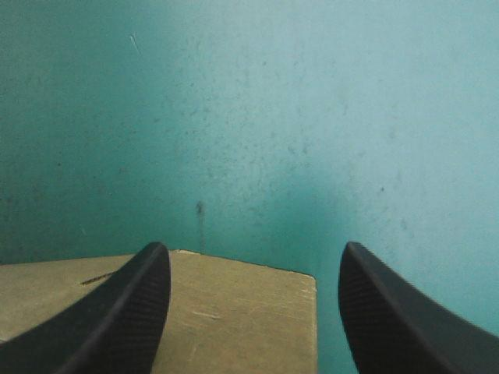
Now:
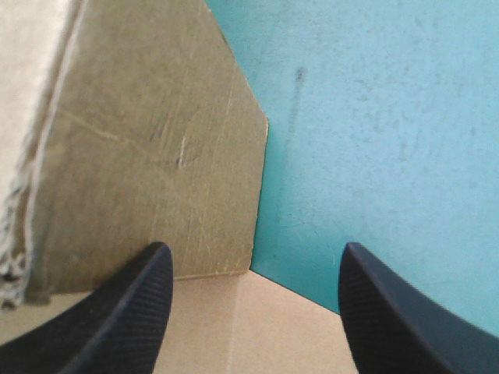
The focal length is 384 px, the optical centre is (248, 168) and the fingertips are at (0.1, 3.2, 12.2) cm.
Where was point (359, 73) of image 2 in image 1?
[250, 201]
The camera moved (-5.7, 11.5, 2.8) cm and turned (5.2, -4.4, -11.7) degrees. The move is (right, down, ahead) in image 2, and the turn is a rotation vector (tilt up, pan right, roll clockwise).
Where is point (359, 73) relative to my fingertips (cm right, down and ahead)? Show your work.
Same point in image 1: (250, 201)
Lens distortion: small
With the camera's turn undone = (250, 201) rotated by (-5.2, 4.4, 11.7) degrees = (269, 239)
Disparity in y = 239 - 73 = 166 px
Pixels from centre = 239 - 168 = 71 px
Depth = (focal length * move down - pixels from centre * move ahead) / disparity = (384 * 11.5 - 71 * 2.8) / 166 = (4416 - 198.8) / 166 = 4217.2 / 166 = 25.4 cm
Right of the camera = (x - centre x) * depth / focal length = (359 - 248) * 25.4 / 384 = 7.3 cm
Down from the camera = (y - centre y) * depth / focal length = (73 - 168) * 25.4 / 384 = -6.3 cm
Offset = (right, down, depth) - fingertips = (7.3, -6.3, 25.4) - (0.1, 3.2, 12.2) = (7.2, -9.5, 13.2) cm
Between the fingers? no
